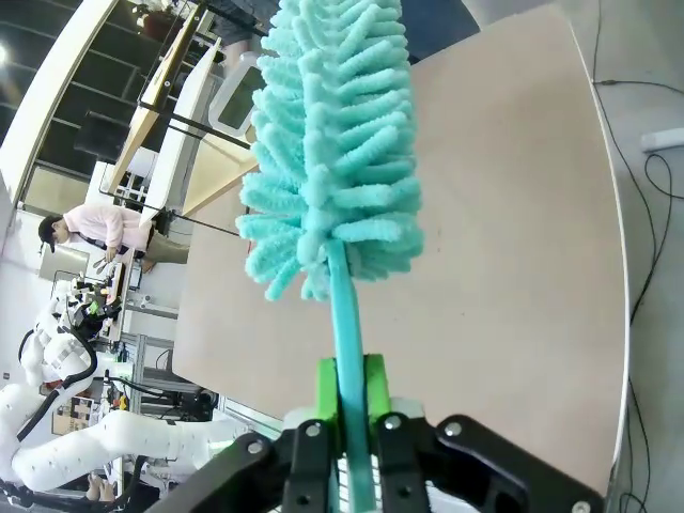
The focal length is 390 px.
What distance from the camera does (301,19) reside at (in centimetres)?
14.8

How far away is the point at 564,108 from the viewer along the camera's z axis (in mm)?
372

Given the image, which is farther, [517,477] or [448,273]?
[448,273]

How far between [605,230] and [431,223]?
0.251 m

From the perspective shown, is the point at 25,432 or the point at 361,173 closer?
the point at 361,173

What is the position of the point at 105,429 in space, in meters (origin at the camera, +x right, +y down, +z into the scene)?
(-0.549, 0.386, 0.765)

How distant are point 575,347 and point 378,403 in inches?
11.99

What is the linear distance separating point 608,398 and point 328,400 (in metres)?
0.307

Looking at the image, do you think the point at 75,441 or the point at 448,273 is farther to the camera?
the point at 75,441

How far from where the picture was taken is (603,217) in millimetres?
320

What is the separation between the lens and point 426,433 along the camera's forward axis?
0.098 metres

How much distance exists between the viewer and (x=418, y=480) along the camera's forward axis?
7.8 cm

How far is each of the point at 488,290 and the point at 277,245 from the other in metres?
0.343

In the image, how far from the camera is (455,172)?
1.662ft

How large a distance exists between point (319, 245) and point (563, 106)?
40.3 cm

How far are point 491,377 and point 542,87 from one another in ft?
1.165

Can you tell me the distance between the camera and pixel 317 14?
0.155 metres

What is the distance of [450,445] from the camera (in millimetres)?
90

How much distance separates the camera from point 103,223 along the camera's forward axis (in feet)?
6.701

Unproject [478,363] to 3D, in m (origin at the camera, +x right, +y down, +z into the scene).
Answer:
(0.163, 0.109, 0.413)

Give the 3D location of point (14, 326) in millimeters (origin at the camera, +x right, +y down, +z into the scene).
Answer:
(-4032, 737, 3675)

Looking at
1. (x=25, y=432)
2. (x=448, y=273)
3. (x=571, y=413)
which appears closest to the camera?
(x=571, y=413)

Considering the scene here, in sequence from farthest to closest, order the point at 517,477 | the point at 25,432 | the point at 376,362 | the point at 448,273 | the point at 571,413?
the point at 25,432 > the point at 448,273 > the point at 571,413 > the point at 376,362 > the point at 517,477
